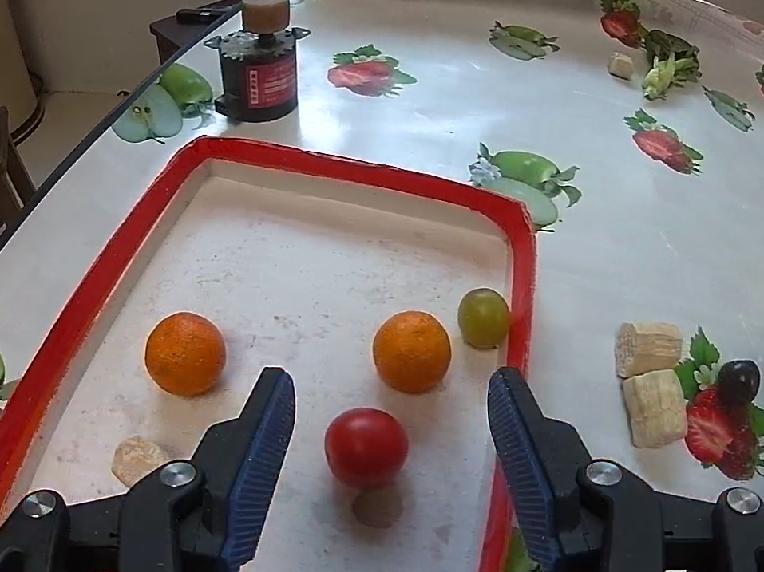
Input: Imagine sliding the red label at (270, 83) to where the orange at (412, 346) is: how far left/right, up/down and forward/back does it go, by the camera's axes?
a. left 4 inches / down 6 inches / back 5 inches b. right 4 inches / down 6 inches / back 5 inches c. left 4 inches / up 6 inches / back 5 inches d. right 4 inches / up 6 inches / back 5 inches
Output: b
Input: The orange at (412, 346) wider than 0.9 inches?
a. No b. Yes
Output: b
